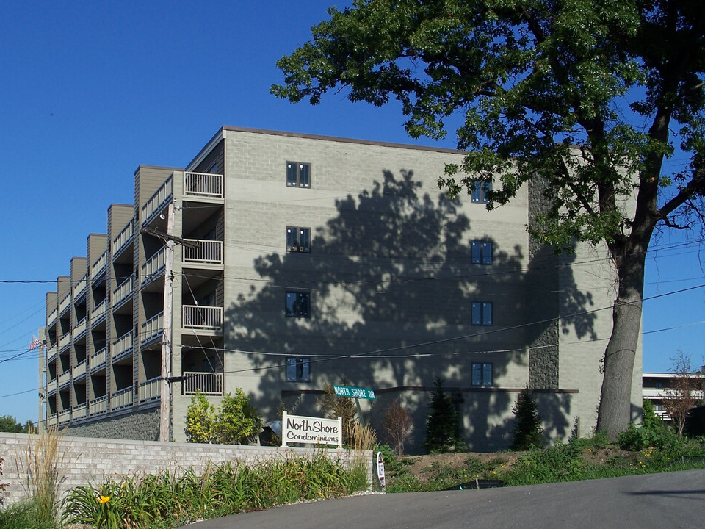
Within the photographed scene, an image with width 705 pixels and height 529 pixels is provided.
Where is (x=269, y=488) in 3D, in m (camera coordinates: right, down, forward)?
(-1.81, 4.92, 19.10)

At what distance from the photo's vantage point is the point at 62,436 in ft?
56.1

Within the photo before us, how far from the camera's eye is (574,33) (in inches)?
932

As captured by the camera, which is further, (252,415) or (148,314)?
(148,314)

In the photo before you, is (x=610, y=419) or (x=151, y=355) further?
(x=151, y=355)

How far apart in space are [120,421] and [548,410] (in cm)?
2022

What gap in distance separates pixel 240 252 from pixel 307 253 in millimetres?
3077

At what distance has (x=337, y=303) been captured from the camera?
38.8 meters

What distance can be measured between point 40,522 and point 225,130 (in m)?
23.6

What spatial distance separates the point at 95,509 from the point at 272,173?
2302cm

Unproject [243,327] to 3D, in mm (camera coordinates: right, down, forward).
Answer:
(-4589, 2642, 36621)

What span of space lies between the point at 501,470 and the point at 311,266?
16090 mm

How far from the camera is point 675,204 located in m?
26.6

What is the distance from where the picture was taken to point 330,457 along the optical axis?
843 inches

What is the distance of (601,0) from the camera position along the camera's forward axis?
956 inches

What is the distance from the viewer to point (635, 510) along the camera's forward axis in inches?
528

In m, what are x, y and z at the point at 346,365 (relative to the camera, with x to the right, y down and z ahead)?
(-0.28, 4.45, 38.41)

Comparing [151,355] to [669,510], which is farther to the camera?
[151,355]

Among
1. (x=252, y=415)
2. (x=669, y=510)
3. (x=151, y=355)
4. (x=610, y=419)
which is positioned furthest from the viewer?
(x=151, y=355)

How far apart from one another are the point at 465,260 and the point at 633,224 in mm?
14901

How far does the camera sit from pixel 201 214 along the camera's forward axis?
3835cm

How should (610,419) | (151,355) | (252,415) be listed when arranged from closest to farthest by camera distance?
1. (610,419)
2. (252,415)
3. (151,355)

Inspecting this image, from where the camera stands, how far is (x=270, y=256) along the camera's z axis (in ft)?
123
